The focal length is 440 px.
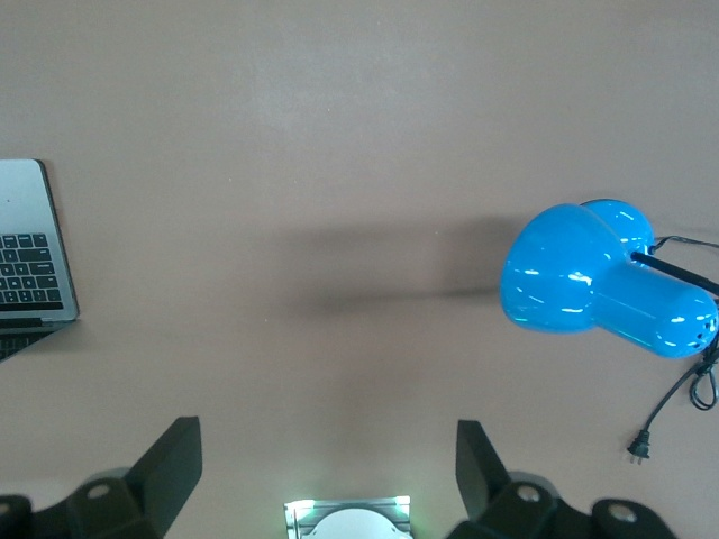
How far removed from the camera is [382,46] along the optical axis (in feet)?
1.625

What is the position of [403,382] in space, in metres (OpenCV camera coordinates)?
(0.059, 0.159, 0.622)

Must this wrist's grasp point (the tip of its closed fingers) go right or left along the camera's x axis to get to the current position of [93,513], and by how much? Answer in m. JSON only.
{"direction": "left", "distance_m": 0.049}

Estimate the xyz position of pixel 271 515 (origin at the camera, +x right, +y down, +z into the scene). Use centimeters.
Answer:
(-14.6, 39.3, 69.2)

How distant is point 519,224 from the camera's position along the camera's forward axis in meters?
0.557

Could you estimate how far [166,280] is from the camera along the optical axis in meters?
0.574

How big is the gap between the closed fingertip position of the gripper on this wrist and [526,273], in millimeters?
235

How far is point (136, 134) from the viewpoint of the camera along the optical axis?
0.520m

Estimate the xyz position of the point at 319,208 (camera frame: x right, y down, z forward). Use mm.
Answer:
(-54, -79, 548)

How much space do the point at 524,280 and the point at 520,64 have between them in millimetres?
299

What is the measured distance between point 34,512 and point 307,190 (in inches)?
18.38

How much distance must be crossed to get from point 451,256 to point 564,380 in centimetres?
25.5

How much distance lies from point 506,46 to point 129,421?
71.5 cm

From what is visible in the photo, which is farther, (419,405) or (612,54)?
(419,405)

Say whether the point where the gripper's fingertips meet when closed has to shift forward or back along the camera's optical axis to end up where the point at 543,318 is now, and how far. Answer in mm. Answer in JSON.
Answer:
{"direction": "forward", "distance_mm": 182}

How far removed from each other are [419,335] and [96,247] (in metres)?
0.443

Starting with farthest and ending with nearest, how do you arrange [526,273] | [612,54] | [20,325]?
[20,325]
[612,54]
[526,273]

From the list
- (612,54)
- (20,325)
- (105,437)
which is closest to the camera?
(612,54)

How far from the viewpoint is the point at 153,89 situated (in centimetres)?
50.7

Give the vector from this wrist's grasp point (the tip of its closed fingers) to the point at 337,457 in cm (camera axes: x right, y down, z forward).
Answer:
(-2.7, 22.4, 49.6)

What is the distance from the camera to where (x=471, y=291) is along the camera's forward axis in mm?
582

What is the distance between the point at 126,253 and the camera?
56.3cm

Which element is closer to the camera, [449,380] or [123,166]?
[123,166]

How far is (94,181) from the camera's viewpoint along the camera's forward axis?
0.536m

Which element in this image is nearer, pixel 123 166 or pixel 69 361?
pixel 123 166

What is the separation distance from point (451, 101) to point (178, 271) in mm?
405

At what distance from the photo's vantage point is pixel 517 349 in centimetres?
60.8
